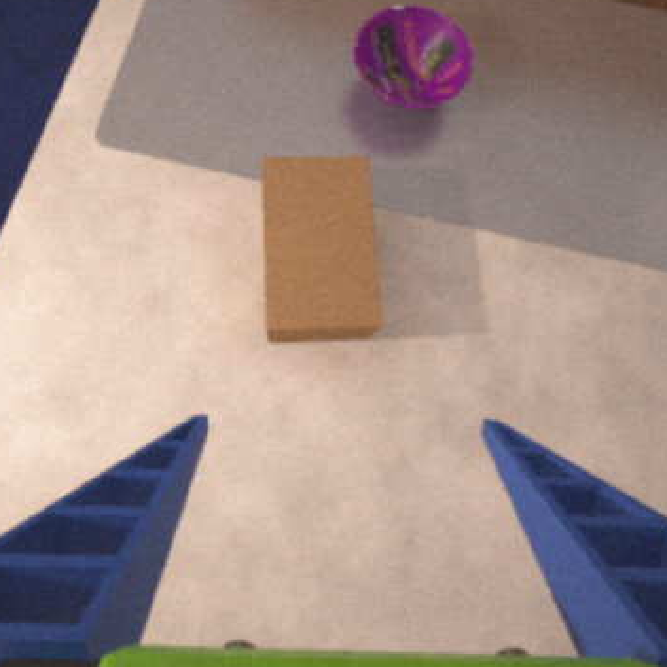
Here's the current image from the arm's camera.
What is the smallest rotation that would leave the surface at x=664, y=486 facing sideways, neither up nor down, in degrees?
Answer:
90
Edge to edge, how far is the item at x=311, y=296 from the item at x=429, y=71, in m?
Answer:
0.080
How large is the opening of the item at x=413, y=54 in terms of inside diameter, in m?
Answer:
0.115
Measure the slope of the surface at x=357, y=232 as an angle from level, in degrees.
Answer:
0
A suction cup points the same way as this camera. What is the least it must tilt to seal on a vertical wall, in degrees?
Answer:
78
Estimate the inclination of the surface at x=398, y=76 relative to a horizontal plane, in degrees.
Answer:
1
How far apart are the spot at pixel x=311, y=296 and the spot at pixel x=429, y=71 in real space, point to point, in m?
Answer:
0.312
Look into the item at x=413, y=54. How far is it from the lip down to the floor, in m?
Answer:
0.043
